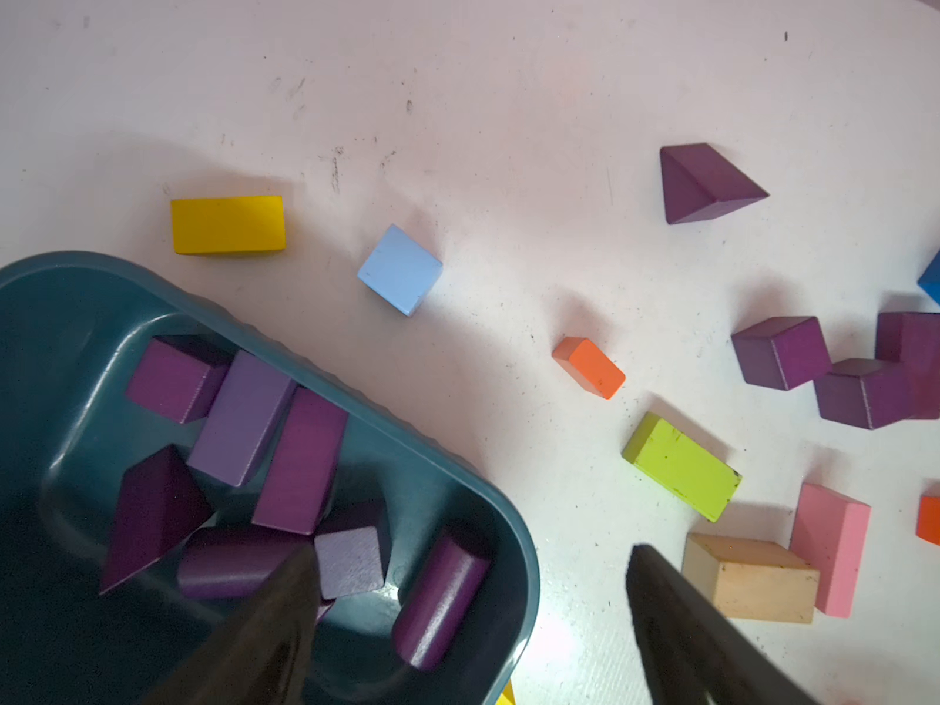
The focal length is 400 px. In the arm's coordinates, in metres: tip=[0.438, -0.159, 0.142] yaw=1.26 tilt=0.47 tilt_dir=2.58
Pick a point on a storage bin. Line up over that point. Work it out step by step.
Storage bin: pixel (10, 342)
Spot straight below the gripper: (452, 480)
Gap right in the image ≈ -0.172 m
Gap up in the image ≈ 0.051 m
Image right, in the arm's axes = (cos(yaw), sin(yaw)) = (cos(1.26), sin(1.26)) = (0.306, 0.952)
Image up, in the arm's axes = (-sin(yaw), cos(yaw)) = (-0.952, 0.306)
Move = gap right × image right + gap up × image up = -0.172 × (0.306, 0.952) + 0.051 × (-0.952, 0.306) = (-0.101, -0.148) m
New position = tip + move = (0.438, -0.159) + (-0.101, -0.148) = (0.337, -0.307) m
Length of the move = √((-0.101)² + (-0.148)²) = 0.179 m
Lined up already (within 0.02 m)? 0.179 ≥ 0.02, so no
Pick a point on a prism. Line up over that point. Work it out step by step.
Prism: pixel (699, 183)
Spot straight below the gripper: (452, 480)
Gap right in the image ≈ 0.127 m
Gap up in the image ≈ 0.127 m
Image right, in the arm's axes = (cos(yaw), sin(yaw)) = (cos(1.26), sin(1.26)) = (0.306, 0.952)
Image up, in the arm's axes = (-sin(yaw), cos(yaw)) = (-0.952, 0.306)
Move = gap right × image right + gap up × image up = 0.127 × (0.306, 0.952) + 0.127 × (-0.952, 0.306) = (-0.082, 0.160) m
New position = tip + move = (0.438, -0.159) + (-0.082, 0.160) = (0.356, 0.001) m
Length of the move = √((-0.082)² + 0.160²) = 0.180 m
Lined up already (within 0.02 m)? 0.180 ≥ 0.02, so no
